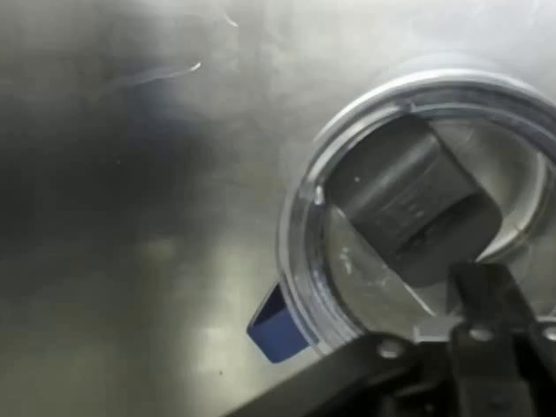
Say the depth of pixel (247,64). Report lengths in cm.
27.7 cm
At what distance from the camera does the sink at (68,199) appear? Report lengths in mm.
305 mm
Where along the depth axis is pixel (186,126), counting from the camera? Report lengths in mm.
289 mm
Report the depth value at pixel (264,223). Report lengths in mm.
297 mm
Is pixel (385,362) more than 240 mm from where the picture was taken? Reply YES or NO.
NO
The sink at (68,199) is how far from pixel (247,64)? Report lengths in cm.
10.2 cm
